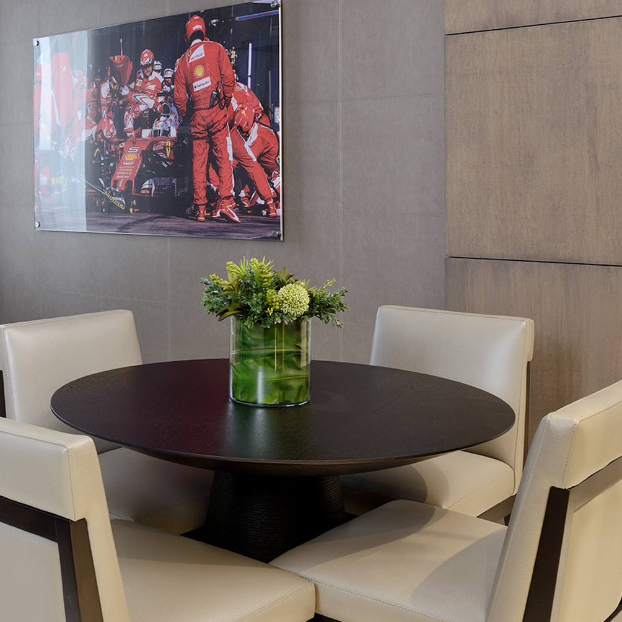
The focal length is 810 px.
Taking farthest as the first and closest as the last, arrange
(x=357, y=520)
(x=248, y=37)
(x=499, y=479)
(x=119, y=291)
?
(x=119, y=291), (x=248, y=37), (x=499, y=479), (x=357, y=520)

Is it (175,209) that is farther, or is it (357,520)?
(175,209)

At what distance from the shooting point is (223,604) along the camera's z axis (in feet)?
5.00

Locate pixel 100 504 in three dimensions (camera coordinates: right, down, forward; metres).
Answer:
(-0.32, 0.30, 1.26)

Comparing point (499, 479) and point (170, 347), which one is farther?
point (170, 347)

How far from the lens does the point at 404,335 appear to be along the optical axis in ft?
9.07

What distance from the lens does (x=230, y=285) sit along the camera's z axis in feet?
6.43

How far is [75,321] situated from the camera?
269cm

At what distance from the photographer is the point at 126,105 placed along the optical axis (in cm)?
451

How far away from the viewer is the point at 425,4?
11.2 feet

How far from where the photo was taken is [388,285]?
11.9ft

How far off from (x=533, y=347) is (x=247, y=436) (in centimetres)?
151

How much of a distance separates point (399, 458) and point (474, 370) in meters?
1.07

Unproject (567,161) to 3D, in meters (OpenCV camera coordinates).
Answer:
(0.91, -0.53, 2.87)

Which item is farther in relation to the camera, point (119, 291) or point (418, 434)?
point (119, 291)

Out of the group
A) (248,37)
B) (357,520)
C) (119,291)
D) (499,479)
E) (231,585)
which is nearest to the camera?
(231,585)

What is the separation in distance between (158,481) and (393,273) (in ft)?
5.46

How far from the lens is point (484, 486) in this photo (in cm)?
236

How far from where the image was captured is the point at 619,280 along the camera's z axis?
280cm

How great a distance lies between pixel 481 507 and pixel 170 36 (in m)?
3.03

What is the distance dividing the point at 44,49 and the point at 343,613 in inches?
170

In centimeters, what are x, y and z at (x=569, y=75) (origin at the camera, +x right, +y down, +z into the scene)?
(91, -83, 285)

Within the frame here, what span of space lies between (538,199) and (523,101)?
0.36 metres
